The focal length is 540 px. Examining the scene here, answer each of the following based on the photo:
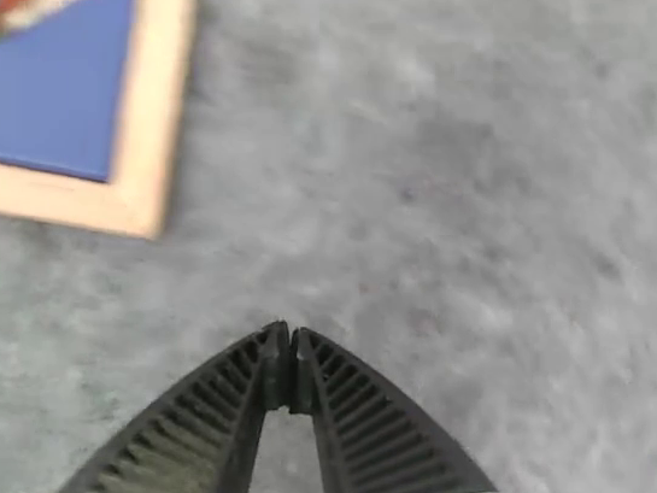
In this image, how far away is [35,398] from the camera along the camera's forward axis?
0.12 meters

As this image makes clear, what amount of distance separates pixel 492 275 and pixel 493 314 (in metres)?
0.01

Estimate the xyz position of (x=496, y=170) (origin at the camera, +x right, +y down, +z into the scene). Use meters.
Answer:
(0.045, -0.020, 0.146)

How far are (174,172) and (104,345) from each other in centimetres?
4.2

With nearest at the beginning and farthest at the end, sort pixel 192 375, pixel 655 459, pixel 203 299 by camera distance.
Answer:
pixel 192 375 < pixel 203 299 < pixel 655 459

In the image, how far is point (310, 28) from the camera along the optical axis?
136 mm

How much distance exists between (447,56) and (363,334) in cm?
7.6

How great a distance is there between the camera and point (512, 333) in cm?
14.6

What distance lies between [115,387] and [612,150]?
146mm

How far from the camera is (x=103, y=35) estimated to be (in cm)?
11.7

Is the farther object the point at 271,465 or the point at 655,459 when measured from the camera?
the point at 655,459

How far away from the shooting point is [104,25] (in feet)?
0.39

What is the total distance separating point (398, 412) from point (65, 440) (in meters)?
0.07

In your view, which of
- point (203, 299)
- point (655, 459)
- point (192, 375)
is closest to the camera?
point (192, 375)

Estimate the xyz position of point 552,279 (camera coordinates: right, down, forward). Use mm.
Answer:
(62, 9, 150)

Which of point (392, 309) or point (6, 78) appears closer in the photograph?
point (6, 78)

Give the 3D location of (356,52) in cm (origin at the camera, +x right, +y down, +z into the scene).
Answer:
(0.7, -4.9, 13.8)

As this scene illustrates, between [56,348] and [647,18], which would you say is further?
[647,18]

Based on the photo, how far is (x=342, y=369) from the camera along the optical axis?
11.2 cm

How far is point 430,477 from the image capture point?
0.08m

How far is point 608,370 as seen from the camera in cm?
15.4

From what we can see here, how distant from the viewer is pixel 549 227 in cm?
15.0

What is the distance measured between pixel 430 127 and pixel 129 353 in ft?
0.30
